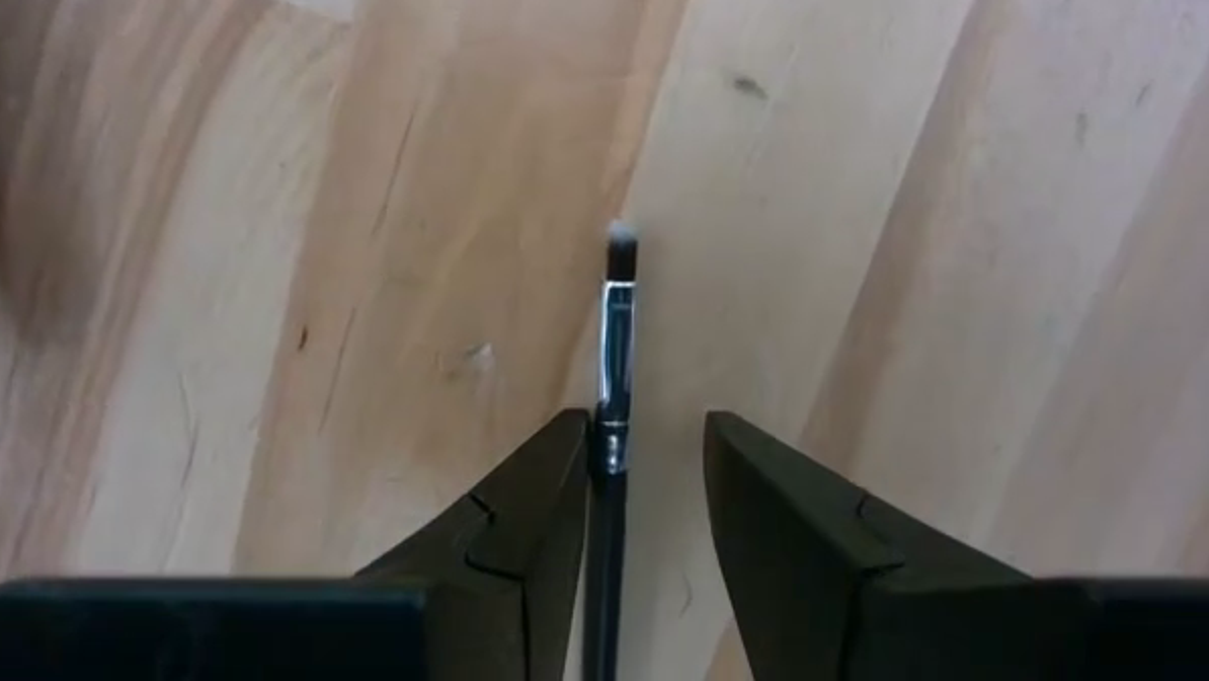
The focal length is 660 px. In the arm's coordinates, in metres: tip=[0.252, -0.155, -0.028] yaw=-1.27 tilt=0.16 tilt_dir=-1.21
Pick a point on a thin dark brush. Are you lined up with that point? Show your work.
Thin dark brush: at (614, 390)
Spot straight below the gripper: (647, 437)
Error right in the picture ≈ -0.008 m
Error up in the picture ≈ 0.014 m
Picture right, in the arm's axes = (cos(yaw), sin(yaw)) = (cos(-1.27), sin(-1.27)) = (0.296, -0.955)
Picture up, in the arm's axes = (-sin(yaw), cos(yaw)) = (0.955, 0.296)
Move = error right * picture right + error up * picture up = -0.008 * (0.296, -0.955) + 0.014 * (0.955, 0.296) = (0.011, 0.012) m
New position = tip + move = (0.252, -0.155) + (0.011, 0.012) = (0.263, -0.143) m
Length of the move = sqrt(0.011^2 + 0.012^2) = 0.016 m
Lined up (within 0.02 m)? 0.016 < 0.02, so yes
